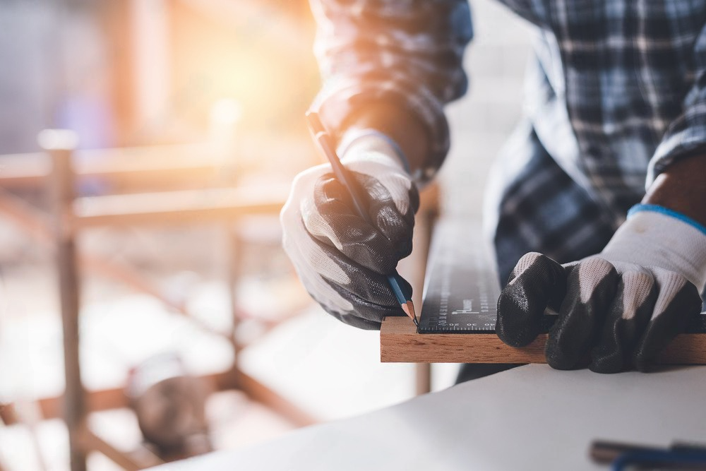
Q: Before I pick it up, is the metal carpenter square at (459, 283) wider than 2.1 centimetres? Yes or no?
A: Yes
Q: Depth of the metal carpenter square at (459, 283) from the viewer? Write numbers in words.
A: Sixty-nine centimetres
